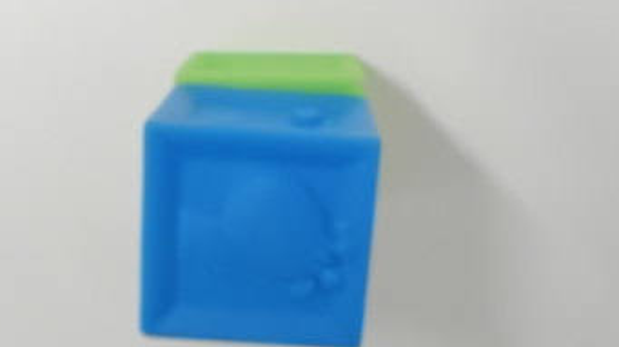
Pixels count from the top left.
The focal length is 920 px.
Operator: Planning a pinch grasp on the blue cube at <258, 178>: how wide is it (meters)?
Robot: 0.053 m
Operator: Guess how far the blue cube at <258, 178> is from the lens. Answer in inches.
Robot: 8.3 in
